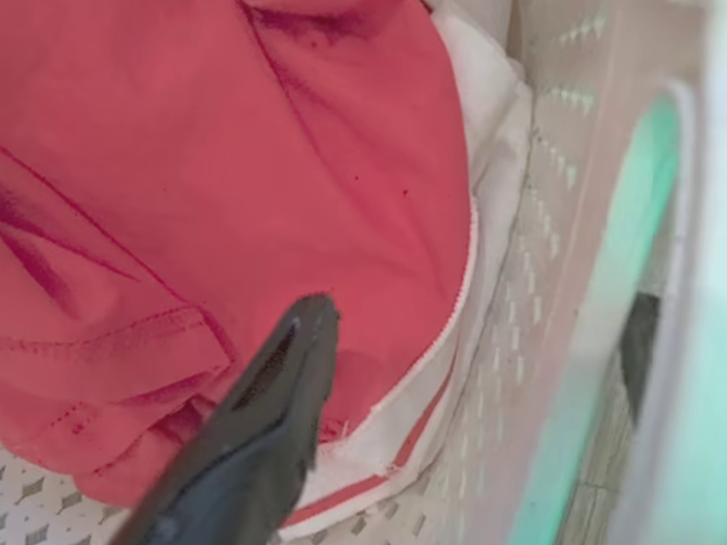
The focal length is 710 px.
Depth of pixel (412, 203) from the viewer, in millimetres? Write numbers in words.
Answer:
one hundred sixty-one millimetres
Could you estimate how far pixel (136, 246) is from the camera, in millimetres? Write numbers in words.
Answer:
one hundred eighty-one millimetres
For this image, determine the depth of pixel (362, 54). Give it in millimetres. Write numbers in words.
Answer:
one hundred sixty millimetres
